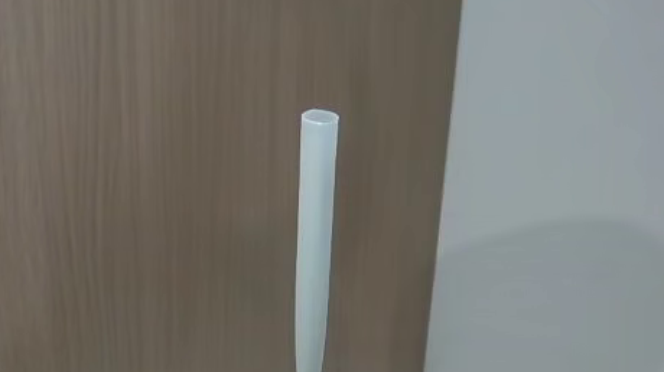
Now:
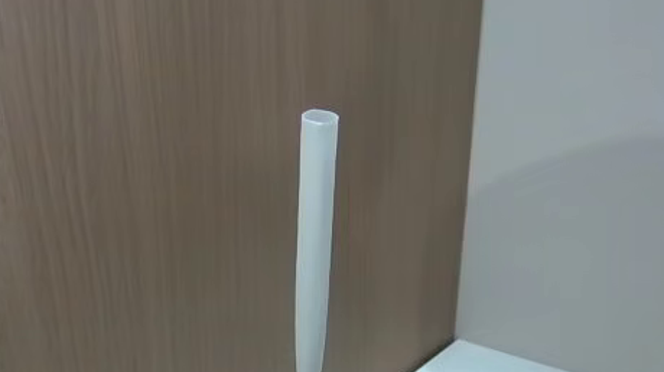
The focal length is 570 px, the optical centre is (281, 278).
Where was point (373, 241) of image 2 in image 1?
[348, 299]
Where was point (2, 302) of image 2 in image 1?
[26, 350]
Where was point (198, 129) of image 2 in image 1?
[199, 204]
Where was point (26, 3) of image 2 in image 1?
[67, 106]
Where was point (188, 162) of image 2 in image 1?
[189, 232]
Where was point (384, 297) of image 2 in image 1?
[357, 350]
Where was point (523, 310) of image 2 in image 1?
[485, 366]
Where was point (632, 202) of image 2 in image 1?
[581, 274]
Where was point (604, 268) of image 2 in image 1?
[556, 332]
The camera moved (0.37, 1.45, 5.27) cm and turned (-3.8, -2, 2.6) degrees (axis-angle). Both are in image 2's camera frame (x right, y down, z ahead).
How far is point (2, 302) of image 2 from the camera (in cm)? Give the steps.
Same point in image 1: (26, 350)
Lens distortion: small
Corrected for the turn = (26, 350) rotated by (3.8, 2, -2.6) degrees = (54, 322)
Parallax in x = 54 - 2 = 52 px
Pixels from centre = 54 - 281 = -227 px
Depth = (focal length * move right - pixels from centre * move ahead) / parallax = (570 * 0.37 - (-227) * 5.27) / 52 = (210.9 - (-1196.29)) / 52 = 1407.19 / 52 = 27.1 cm
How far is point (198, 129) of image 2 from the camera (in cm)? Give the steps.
Same point in image 1: (199, 204)
Lens distortion: small
Corrected for the turn = (199, 204) rotated by (3.8, 2, -2.6) degrees = (214, 169)
Parallax in y = 169 - 129 = 40 px
Pixels from centre = 169 - 278 = -109 px
Depth = (focal length * move down - pixels from centre * move ahead) / parallax = (570 * 1.45 - (-109) * 5.27) / 40 = (826.5 - (-574.43)) / 40 = 1400.93 / 40 = 35.0 cm
